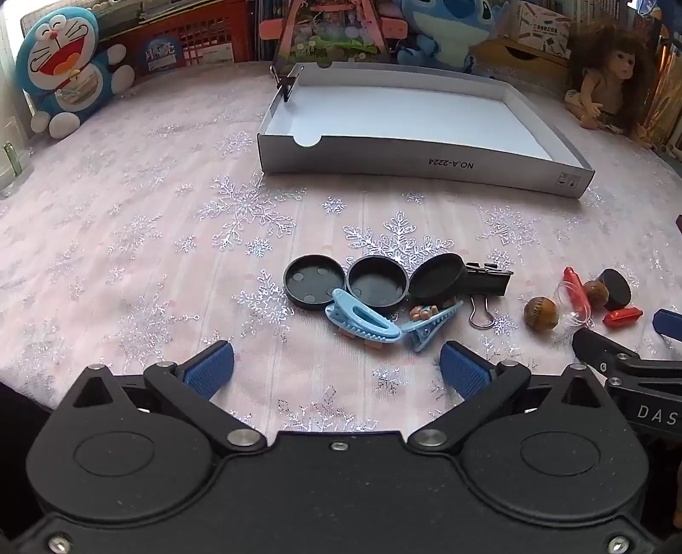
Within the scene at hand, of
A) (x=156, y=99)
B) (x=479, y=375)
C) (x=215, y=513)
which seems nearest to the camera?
(x=215, y=513)

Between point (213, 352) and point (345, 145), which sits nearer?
point (213, 352)

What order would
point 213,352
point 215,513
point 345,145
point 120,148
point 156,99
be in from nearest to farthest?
point 215,513
point 213,352
point 345,145
point 120,148
point 156,99

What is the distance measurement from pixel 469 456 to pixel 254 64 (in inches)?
23.08

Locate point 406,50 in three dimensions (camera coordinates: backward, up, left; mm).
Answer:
(-374, 317, -97)

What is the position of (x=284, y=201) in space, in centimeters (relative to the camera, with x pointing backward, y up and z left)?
(-22.1, 4.8, 3.9)

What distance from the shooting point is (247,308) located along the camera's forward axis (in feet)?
0.545

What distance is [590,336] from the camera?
0.452 ft

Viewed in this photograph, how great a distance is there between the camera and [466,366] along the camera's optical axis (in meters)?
0.110

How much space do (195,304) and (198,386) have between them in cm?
7.7

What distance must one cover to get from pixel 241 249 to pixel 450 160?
6.49 inches

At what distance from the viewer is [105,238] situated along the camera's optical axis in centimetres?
19.9

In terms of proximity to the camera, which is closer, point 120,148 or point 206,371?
point 206,371

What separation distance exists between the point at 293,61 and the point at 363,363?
44.6 cm

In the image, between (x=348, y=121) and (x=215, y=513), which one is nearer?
(x=215, y=513)

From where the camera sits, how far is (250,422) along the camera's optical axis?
12.8cm

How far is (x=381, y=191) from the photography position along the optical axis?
0.749ft

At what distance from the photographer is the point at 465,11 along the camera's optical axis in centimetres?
31.5

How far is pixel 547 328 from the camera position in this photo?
0.152 m

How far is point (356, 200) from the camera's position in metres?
0.222

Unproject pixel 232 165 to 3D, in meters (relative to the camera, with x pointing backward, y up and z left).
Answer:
(-0.250, 0.087, 0.090)

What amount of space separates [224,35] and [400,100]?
1.168 feet

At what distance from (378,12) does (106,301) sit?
0.542 meters
